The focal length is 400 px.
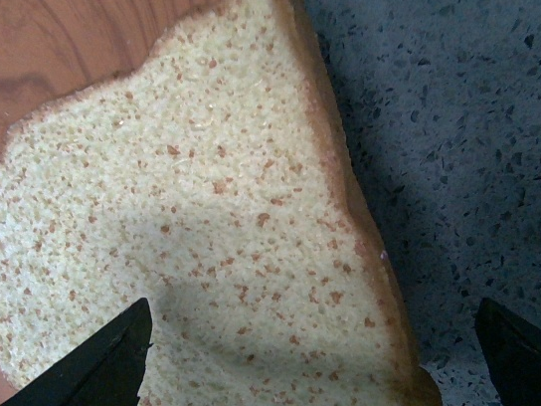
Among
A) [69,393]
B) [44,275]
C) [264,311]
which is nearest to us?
[69,393]

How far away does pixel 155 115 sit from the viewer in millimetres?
104

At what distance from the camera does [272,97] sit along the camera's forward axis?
9.0 cm

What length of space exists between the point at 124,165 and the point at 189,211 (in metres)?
0.02

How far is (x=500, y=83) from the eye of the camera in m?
0.10

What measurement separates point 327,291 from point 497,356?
1.80 inches

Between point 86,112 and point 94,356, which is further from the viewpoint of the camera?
point 86,112

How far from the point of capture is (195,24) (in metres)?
0.10

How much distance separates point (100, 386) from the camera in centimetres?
7.5

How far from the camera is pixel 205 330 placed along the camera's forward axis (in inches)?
3.94

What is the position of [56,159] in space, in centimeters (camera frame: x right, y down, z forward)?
(-6.2, -1.3, 11.5)

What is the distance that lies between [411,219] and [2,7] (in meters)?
0.16

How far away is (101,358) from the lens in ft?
0.25

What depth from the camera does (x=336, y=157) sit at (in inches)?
3.45

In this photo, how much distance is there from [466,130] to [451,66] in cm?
1.8

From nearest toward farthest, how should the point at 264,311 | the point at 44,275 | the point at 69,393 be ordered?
the point at 69,393 < the point at 264,311 < the point at 44,275

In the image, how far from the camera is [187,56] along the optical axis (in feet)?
0.32

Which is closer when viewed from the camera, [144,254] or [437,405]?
[437,405]

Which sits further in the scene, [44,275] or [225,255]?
[44,275]

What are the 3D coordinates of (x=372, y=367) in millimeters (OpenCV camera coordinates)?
(22, 35, 83)

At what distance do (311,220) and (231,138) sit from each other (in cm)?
2.8

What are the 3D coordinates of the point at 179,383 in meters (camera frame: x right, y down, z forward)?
(-0.025, 0.049, 0.105)

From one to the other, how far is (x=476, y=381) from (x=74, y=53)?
6.44 inches
